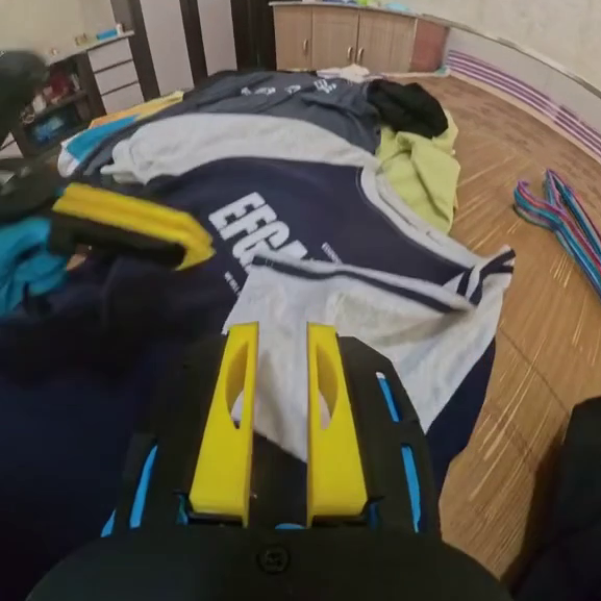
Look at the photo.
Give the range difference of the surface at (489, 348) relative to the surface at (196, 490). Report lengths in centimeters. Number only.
20.0
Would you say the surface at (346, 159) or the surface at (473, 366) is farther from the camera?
surface at (346, 159)
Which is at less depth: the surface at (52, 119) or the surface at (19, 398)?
surface at (19, 398)
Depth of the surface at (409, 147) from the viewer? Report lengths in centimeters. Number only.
43.1
